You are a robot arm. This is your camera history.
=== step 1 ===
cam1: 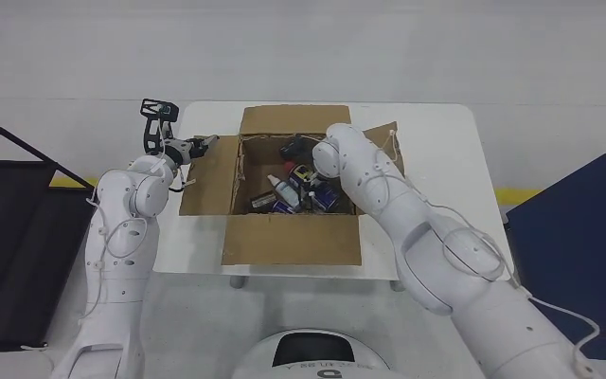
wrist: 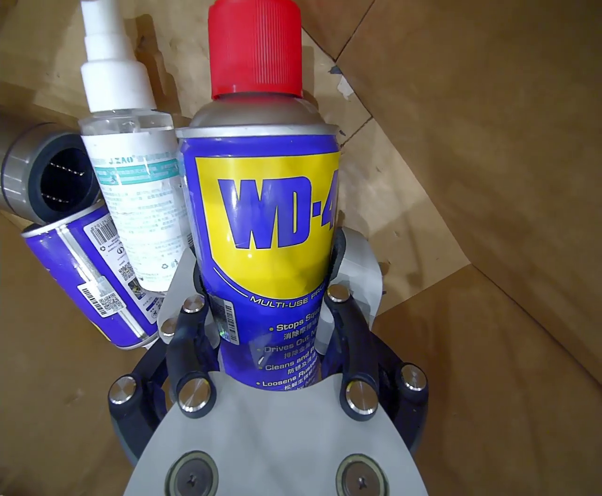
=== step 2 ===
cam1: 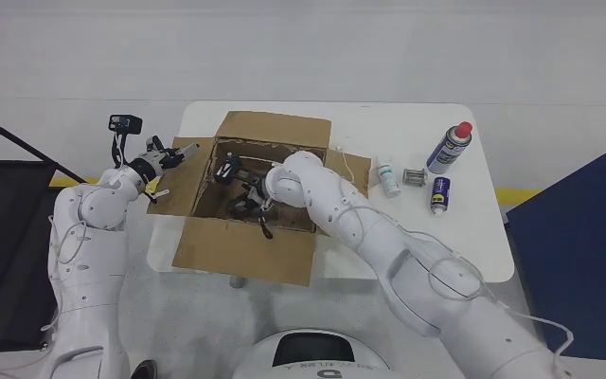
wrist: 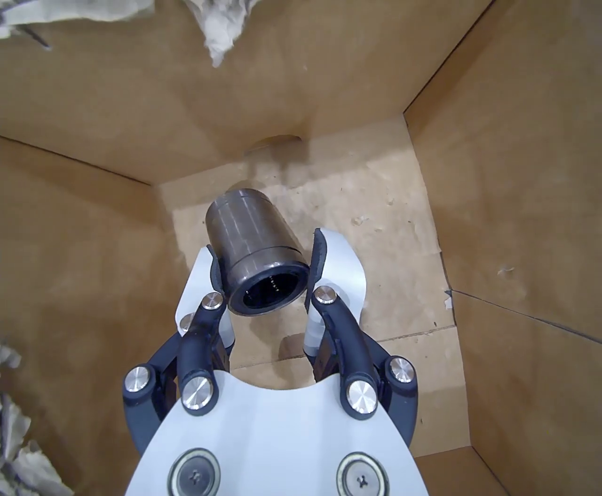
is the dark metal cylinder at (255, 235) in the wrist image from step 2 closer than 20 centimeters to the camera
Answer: Yes
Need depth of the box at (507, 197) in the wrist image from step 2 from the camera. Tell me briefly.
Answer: Its depth is about 10.4 centimeters.
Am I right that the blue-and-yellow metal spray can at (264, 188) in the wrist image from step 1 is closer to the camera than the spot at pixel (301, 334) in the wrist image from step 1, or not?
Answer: Yes
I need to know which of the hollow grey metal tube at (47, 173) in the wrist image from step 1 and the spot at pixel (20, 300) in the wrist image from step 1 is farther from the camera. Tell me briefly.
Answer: The spot at pixel (20, 300) in the wrist image from step 1 sits farther back.
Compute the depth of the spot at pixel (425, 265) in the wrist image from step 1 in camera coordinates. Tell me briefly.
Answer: Depth: 14.4 centimeters.
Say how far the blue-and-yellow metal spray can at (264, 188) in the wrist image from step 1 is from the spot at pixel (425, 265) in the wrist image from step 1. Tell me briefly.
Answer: Roughly 13.1 centimeters.
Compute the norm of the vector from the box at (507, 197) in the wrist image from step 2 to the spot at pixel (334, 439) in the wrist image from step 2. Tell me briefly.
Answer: Estimated: 13.3 centimeters.
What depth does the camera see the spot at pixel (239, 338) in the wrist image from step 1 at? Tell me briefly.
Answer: Looks like 9.4 centimeters.
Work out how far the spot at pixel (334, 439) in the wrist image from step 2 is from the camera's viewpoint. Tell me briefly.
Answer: Its depth is about 5.0 centimeters.
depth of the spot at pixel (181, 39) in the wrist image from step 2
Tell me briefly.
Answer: I'd estimate 7.4 centimeters.
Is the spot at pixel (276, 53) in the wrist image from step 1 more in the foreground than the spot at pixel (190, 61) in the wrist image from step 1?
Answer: Yes
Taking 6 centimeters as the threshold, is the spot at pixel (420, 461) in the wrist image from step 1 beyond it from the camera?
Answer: Yes
